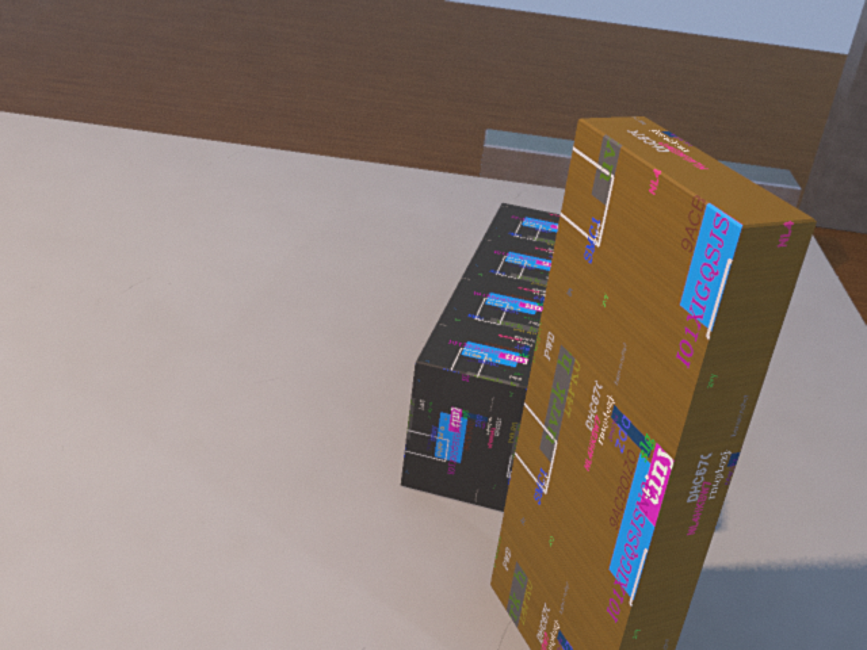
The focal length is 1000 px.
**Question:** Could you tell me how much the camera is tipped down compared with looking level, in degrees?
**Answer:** 30

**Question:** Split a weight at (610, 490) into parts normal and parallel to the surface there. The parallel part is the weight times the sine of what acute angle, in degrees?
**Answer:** 90

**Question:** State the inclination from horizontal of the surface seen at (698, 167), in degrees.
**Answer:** 0

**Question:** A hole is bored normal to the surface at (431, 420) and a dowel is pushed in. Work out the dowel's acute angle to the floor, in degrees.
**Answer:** 0

